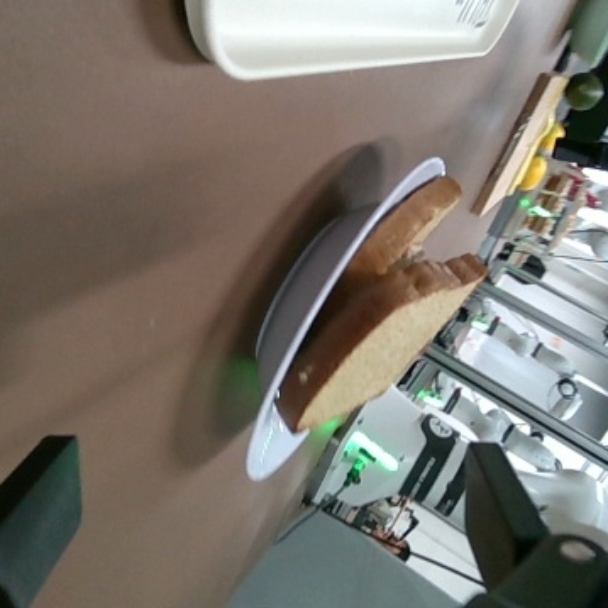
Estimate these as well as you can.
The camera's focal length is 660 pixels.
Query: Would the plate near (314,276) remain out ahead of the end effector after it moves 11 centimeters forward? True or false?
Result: True
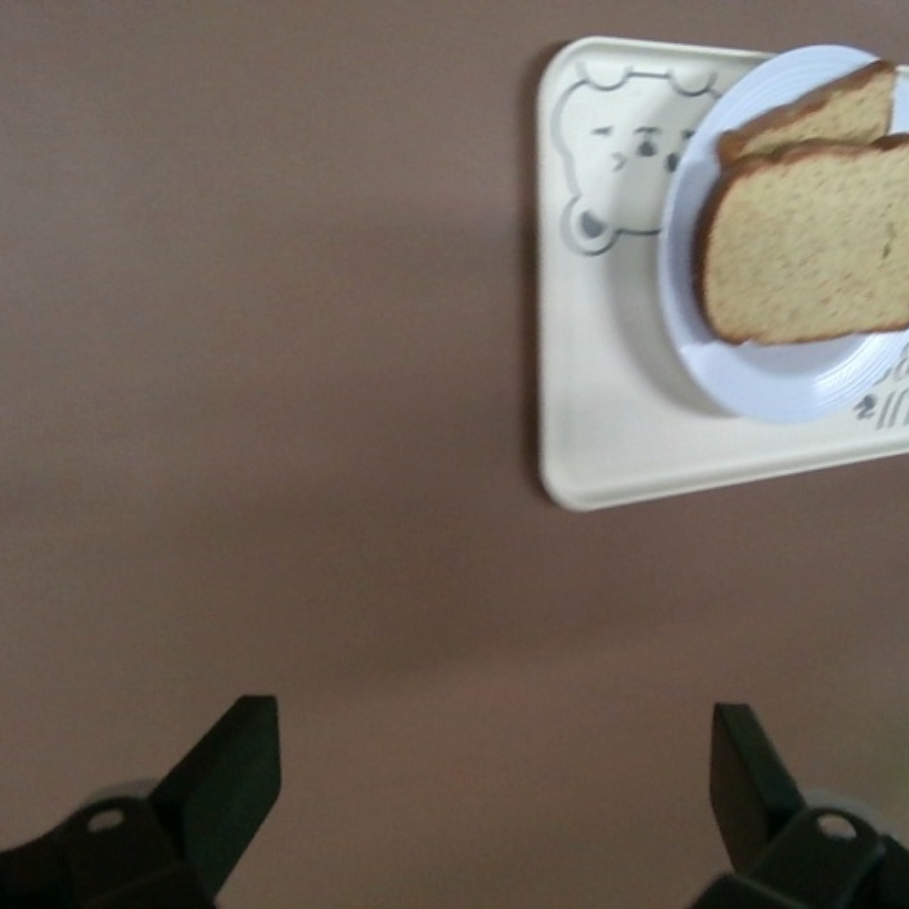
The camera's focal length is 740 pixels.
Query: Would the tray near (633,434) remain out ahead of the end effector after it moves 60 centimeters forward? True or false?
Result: False
